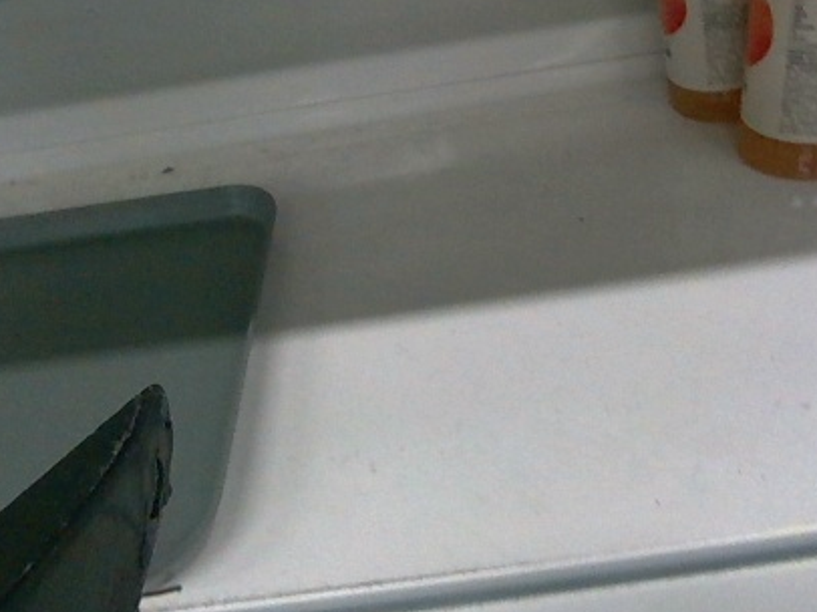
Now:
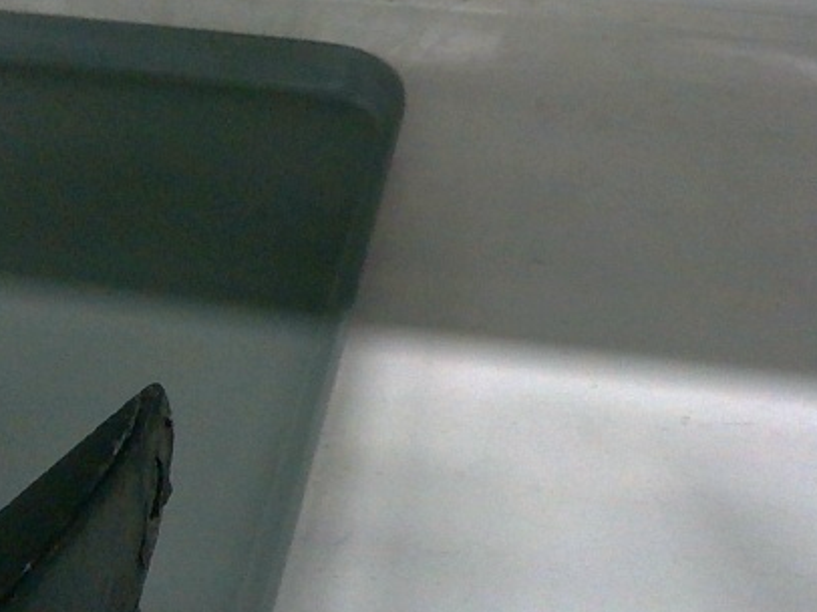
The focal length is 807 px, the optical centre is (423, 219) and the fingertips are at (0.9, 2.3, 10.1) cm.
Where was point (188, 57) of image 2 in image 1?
[134, 216]
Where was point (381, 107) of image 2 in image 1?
[262, 214]
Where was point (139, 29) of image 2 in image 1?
[100, 207]
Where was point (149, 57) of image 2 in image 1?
[109, 221]
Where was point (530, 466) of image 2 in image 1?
[383, 380]
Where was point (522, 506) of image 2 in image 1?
[384, 400]
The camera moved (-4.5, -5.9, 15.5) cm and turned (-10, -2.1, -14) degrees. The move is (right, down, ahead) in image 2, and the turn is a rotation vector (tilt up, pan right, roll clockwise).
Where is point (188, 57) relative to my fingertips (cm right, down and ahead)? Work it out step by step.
Match in image 1: (134, 216)
Lens distortion: small
With the camera's turn undone = (134, 216) rotated by (10, 2.1, 14) degrees = (187, 8)
Shift in y = 8 - 57 = -49 px
Pixels from centre = 8 - 219 = -211 px
Depth = (focal length × move down - pixels from centre × move ahead) / shift = (807 × (-5.9) - (-211) × 15.5) / (-49) = (-4761.3 - (-3270.5)) / (-49) = -1490.8 / (-49) = 30.4 cm
Right of the camera = (x - centre x) × depth / focal length = (188 - 423) × 30.4 / 807 = -8.9 cm
Down from the camera = (y - centre y) × depth / focal length = (57 - 219) × 30.4 / 807 = -6.1 cm
From the fingertips = (right, down, depth) - fingertips = (-8.9, -6.1, 30.4) - (0.9, 2.3, 10.1) = (-9.8, -8.4, 20.3) cm
Would the fingertips close on that exact spot? no
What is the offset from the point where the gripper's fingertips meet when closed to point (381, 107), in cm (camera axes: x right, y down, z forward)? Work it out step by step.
Match in image 1: (262, 214)
Lens distortion: small
With the camera's turn undone = (262, 214) rotated by (10, 2.1, 14) degrees = (313, 37)
Shift in y = 37 - 107 = -70 px
Pixels from centre = 37 - 219 = -182 px
Depth = (focal length × move down - pixels from centre × move ahead) / shift = (807 × (-5.9) - (-182) × 15.5) / (-70) = (-4761.3 - (-2821)) / (-70) = -1940.3 / (-70) = 27.7 cm
Right of the camera = (x - centre x) × depth / focal length = (381 - 423) × 27.7 / 807 = -1.4 cm
Down from the camera = (y - centre y) × depth / focal length = (107 - 219) × 27.7 / 807 = -3.8 cm
From the fingertips = (right, down, depth) - fingertips = (-1.4, -3.8, 27.7) - (0.9, 2.3, 10.1) = (-2.3, -6.1, 17.6) cm
Would the fingertips close on that exact spot? no
